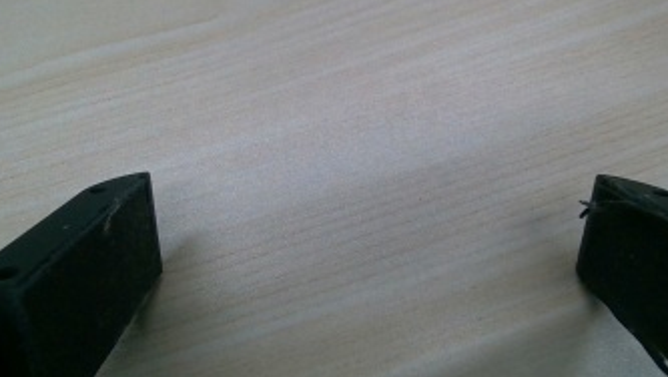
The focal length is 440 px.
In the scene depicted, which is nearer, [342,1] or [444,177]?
[444,177]

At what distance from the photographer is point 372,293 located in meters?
0.099

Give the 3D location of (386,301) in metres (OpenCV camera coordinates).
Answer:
(0.012, 0.025, 0.098)

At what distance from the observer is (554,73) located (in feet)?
0.401

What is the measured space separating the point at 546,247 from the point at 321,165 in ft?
0.187

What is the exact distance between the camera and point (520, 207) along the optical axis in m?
0.106

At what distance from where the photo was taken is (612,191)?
0.257ft

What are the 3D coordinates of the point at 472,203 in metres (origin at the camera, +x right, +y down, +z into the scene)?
(0.034, 0.004, 0.107)

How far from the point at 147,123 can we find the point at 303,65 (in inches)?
1.81

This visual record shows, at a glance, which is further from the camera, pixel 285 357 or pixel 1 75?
pixel 1 75

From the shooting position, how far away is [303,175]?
0.110 meters

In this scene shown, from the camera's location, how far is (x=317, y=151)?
0.369ft

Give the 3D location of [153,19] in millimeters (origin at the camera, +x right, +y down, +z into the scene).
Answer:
(-56, -52, 131)

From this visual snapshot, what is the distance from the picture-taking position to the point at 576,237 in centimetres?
10.4

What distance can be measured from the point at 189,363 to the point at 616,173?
0.364 ft

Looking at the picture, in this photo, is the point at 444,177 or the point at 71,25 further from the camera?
the point at 71,25

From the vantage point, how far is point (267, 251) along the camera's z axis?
0.102 meters

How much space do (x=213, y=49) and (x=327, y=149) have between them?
4.8 centimetres

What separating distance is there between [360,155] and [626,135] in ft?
0.231

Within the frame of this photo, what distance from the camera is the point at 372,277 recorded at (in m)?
0.100
